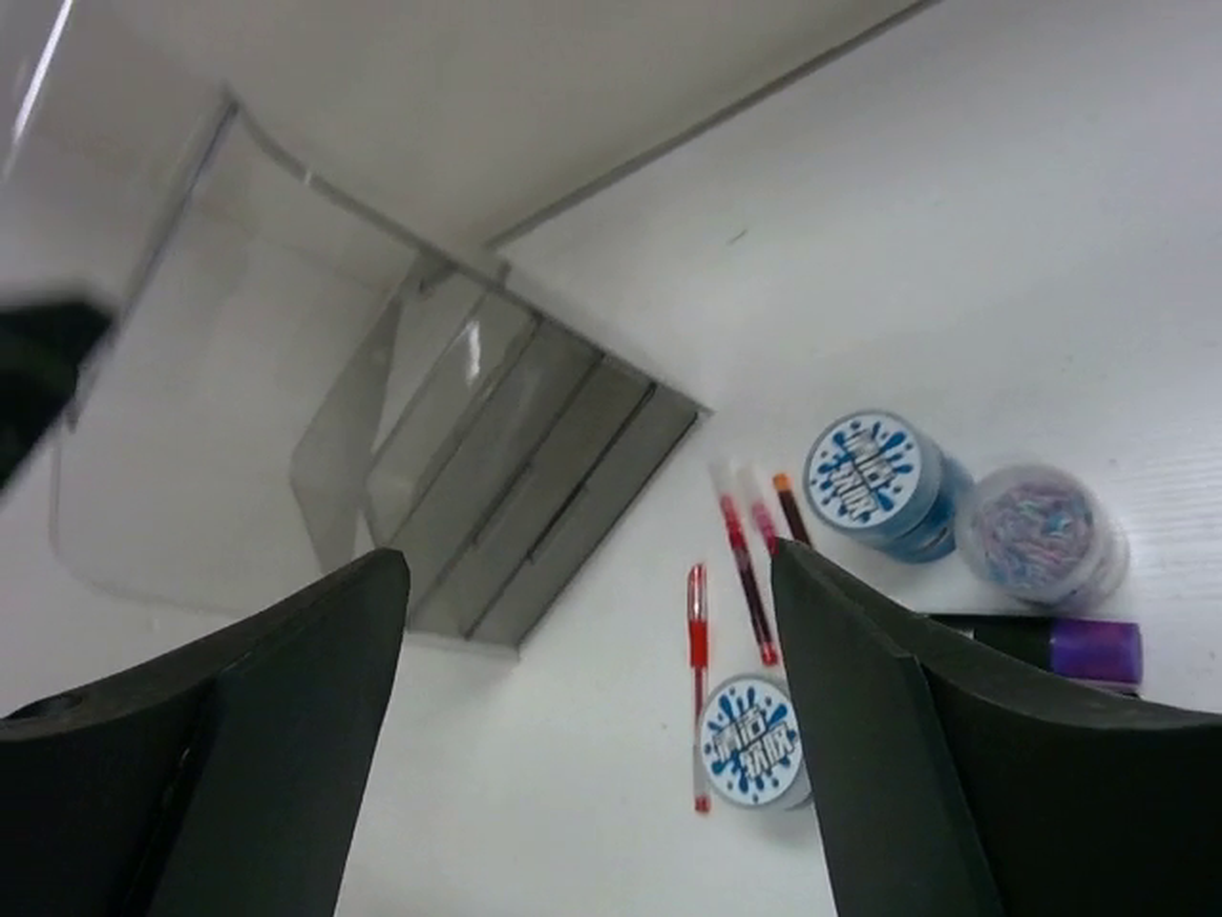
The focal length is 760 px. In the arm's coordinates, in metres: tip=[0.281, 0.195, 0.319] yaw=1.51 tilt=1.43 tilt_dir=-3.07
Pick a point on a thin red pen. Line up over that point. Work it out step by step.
Thin red pen: at (697, 581)
Spot straight below the gripper: (1051, 733)
Error right in the image: about -0.185 m
Error up in the image: about 0.116 m
Image right, in the arm's axes = (cos(yaw), sin(yaw)) = (cos(1.51), sin(1.51)) = (0.061, 0.998)
Image up, in the arm's axes = (-sin(yaw), cos(yaw)) = (-0.998, 0.061)
Move = error right * image right + error up * image up = -0.185 * (0.061, 0.998) + 0.116 * (-0.998, 0.061) = (-0.127, -0.178) m
New position = tip + move = (0.281, 0.195) + (-0.127, -0.178) = (0.154, 0.017) m
Length of the move = sqrt((-0.127)^2 + (-0.178)^2) = 0.219 m
Lined up already (within 0.02 m)? 0.219 >= 0.02, so no
